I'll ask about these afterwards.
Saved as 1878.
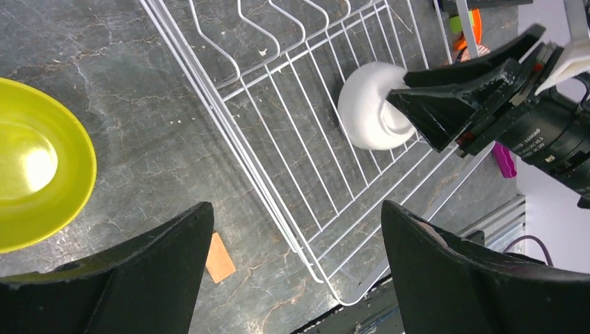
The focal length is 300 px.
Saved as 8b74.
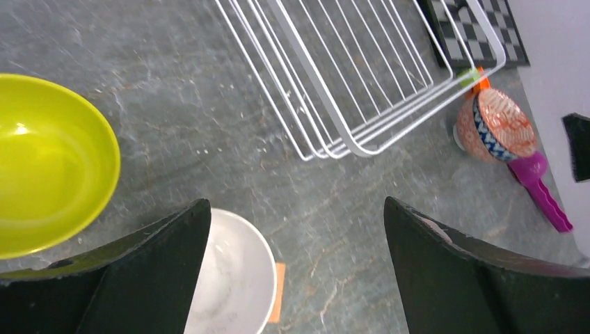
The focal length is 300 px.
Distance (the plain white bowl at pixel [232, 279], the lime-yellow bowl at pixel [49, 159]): 6.6 inches.
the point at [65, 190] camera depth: 8.7 inches.
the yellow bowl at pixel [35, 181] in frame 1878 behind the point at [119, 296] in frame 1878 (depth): 6.4 inches.
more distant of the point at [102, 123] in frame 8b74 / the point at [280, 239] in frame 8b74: The point at [280, 239] in frame 8b74.
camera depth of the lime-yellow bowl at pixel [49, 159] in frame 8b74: 8.7 inches.
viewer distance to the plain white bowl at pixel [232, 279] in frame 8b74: 10.1 inches.
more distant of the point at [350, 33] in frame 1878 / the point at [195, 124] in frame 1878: The point at [350, 33] in frame 1878.
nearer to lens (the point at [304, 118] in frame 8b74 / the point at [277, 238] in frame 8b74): The point at [277, 238] in frame 8b74.
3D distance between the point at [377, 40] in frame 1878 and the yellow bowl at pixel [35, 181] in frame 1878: 16.1 inches.
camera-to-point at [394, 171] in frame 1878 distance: 18.3 inches.
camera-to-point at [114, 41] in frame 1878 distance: 10.0 inches.
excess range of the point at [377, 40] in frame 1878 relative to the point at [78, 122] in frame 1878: 8.2 inches.
